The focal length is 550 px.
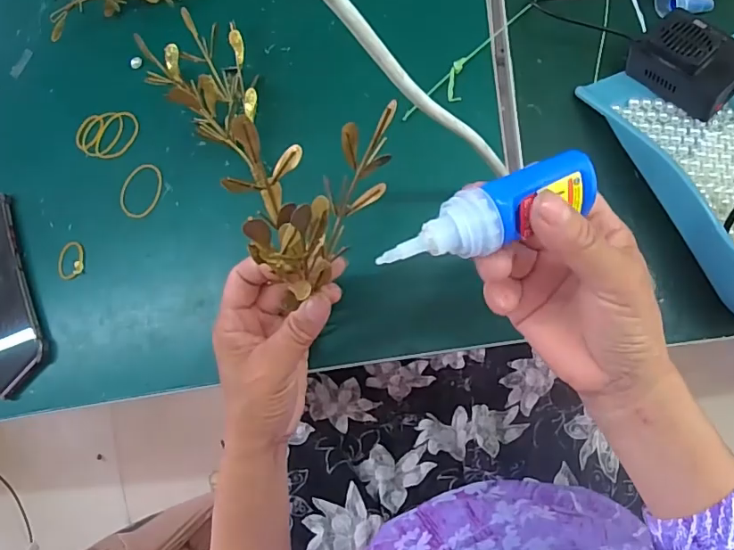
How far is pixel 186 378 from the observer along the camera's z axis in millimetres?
393

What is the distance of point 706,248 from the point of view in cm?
30.8

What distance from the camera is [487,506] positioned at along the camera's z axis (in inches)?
15.38

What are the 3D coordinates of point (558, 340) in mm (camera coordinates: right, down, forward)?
(93, 32, 253)

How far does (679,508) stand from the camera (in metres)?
0.241

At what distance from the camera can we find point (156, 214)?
0.419 metres

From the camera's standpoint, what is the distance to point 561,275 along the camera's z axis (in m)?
0.257

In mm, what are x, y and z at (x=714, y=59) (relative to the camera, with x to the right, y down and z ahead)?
(232, -168, 317)

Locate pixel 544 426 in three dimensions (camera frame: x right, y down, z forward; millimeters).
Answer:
(175, 153, 513)

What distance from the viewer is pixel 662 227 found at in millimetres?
348

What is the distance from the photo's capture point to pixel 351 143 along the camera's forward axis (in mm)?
283

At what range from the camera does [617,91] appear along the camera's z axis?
1.203 feet
